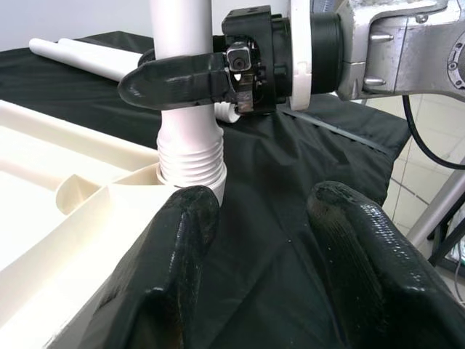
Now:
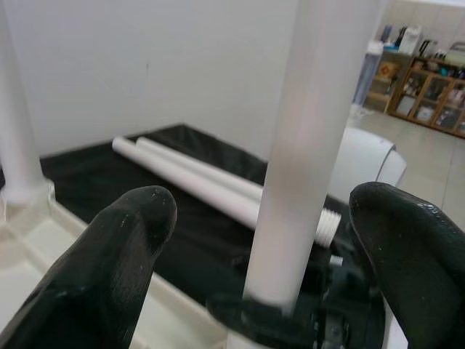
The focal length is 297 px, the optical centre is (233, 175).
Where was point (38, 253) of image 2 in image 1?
out of view
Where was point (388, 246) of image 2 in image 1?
on the gripper
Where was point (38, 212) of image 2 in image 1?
out of view
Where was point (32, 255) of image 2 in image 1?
out of view
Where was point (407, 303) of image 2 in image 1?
on the gripper
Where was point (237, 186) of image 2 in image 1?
hidden
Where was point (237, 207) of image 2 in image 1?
hidden
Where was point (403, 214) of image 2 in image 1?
on the gripper
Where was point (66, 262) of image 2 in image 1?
on the gripper
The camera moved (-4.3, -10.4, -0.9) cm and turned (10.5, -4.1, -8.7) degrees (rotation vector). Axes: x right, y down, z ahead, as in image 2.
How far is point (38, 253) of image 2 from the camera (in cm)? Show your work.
Match in image 1: out of view, so can't triangulate
Depth by eye ≈ 34.7 cm
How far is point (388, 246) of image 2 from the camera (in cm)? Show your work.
Match in image 1: it moves with the camera, so can't triangulate
Depth by eye ≈ 8.3 cm
